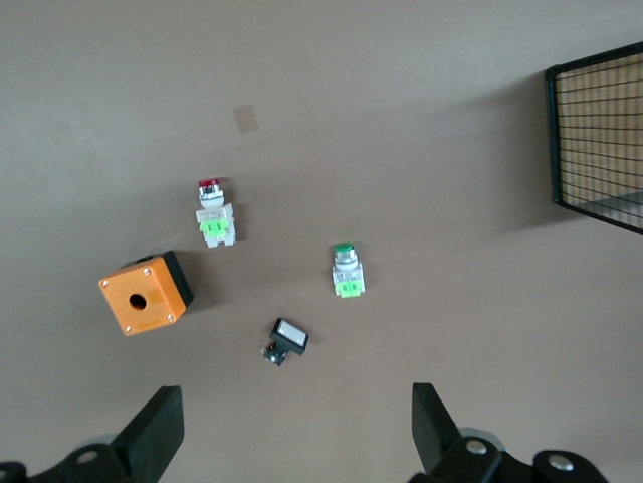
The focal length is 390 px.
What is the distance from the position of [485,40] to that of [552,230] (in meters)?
0.24

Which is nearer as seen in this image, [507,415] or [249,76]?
[249,76]

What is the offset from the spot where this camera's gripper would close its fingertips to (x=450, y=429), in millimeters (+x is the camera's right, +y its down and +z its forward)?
(48, -7, -48)

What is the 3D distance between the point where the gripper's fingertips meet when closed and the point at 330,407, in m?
0.45

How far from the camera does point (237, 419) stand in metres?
0.59

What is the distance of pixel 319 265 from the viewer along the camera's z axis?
1.670 feet

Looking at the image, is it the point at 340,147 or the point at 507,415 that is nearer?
the point at 340,147

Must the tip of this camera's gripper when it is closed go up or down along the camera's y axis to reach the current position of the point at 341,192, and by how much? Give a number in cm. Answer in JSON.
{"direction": "up", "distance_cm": 12.8}

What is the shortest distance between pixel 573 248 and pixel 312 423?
43.5 centimetres

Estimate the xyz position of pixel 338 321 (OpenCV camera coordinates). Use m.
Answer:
(0.018, 0.103, 0.532)

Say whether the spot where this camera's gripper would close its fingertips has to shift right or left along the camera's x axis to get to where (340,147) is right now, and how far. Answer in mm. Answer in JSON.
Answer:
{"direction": "right", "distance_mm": 29}

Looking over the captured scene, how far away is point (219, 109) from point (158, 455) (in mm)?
406

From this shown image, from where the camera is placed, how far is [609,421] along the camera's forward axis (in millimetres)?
564

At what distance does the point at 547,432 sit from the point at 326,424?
1.079 ft

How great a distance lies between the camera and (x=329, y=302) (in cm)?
52.4

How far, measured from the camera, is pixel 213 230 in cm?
47.3

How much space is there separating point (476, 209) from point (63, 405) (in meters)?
0.66

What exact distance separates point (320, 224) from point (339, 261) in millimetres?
52

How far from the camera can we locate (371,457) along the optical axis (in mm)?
601

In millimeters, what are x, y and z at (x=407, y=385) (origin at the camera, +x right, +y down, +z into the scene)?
(119, 201, 559)

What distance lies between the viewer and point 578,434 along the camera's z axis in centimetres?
57.3

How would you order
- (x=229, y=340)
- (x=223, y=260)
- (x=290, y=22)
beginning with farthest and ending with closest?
(x=229, y=340)
(x=223, y=260)
(x=290, y=22)

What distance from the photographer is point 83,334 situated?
552mm

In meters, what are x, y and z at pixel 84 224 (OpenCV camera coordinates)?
(-0.312, -0.027, 0.503)

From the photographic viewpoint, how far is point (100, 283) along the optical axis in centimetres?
45.8

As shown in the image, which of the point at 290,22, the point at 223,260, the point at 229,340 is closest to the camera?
the point at 290,22
